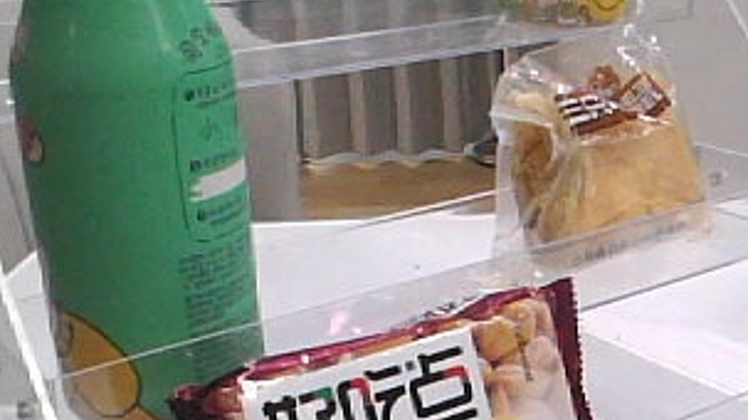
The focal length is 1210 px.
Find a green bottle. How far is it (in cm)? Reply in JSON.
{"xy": [124, 97], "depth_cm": 34.9}
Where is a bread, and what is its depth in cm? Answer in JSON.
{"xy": [598, 159], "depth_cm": 48.3}
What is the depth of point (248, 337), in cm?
38.4
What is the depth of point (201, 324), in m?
0.378
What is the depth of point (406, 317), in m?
0.413
